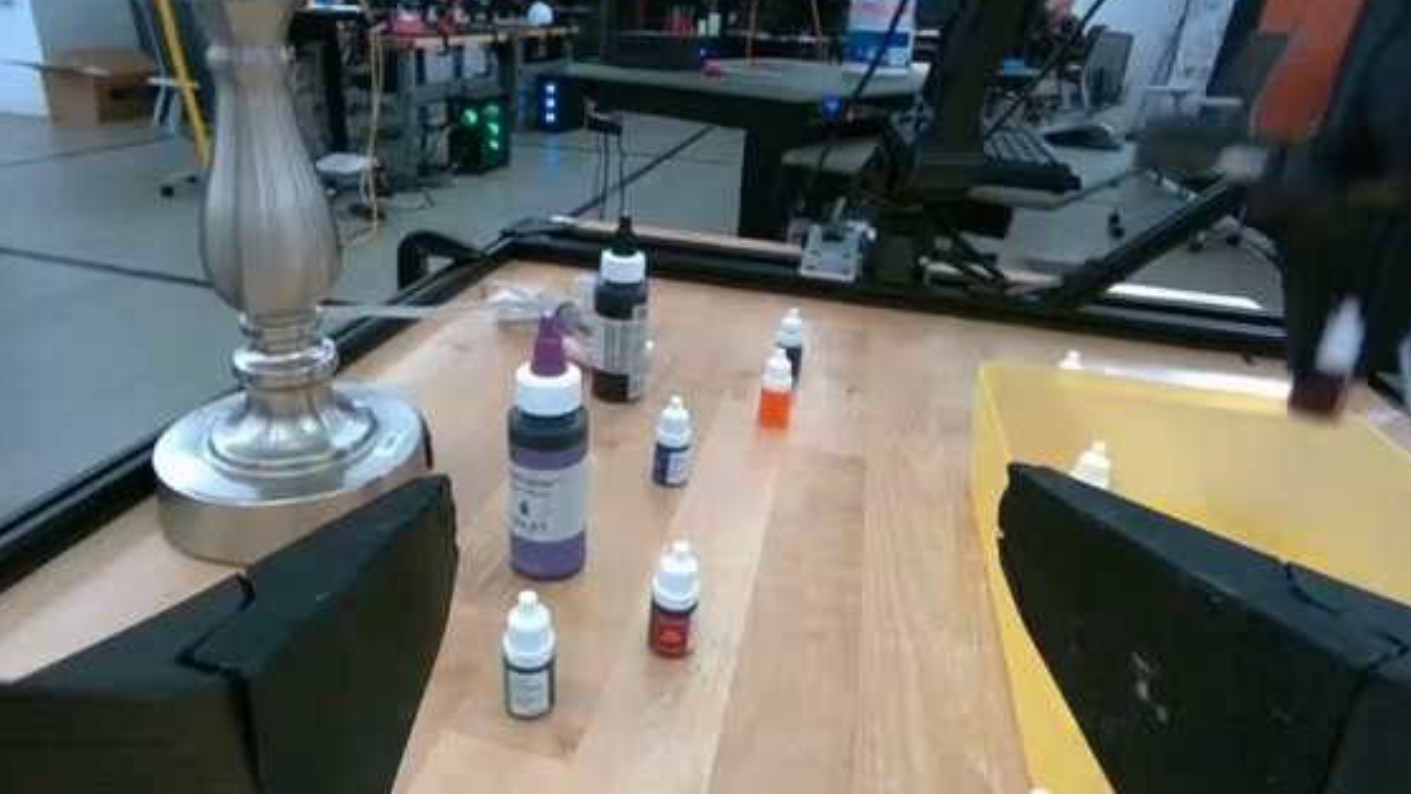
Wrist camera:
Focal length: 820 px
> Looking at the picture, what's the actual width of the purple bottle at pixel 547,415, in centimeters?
approx. 3.2 centimeters
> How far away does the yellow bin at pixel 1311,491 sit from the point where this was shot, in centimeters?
approx. 40.7 centimeters
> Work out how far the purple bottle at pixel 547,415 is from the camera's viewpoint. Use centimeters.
approx. 33.1 centimeters
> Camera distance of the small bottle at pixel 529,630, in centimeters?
approx. 28.2 centimeters
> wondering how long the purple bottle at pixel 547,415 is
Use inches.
approx. 4.5 inches
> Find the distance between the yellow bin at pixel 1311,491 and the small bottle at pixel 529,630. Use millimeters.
approx. 395 millimeters
